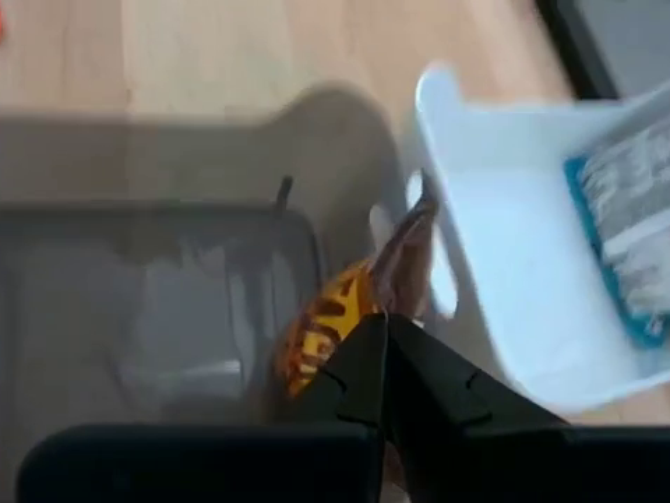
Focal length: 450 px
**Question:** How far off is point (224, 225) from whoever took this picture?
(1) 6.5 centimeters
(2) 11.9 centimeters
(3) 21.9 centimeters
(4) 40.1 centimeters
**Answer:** 3

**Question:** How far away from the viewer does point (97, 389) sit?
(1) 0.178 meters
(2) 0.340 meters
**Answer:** 1

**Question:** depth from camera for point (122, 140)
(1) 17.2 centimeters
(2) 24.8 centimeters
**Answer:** 1

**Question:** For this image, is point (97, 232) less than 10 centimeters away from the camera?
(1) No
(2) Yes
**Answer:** 1

